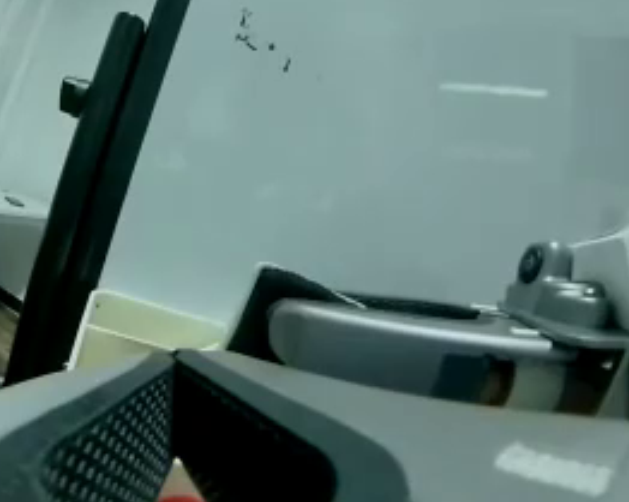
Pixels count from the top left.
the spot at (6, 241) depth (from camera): 1.758 meters
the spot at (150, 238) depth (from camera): 0.203 meters
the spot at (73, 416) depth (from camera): 0.063 meters
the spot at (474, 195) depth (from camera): 0.323 meters
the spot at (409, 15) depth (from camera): 0.267 meters
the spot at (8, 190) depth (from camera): 1.549 meters
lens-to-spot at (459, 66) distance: 0.298 meters
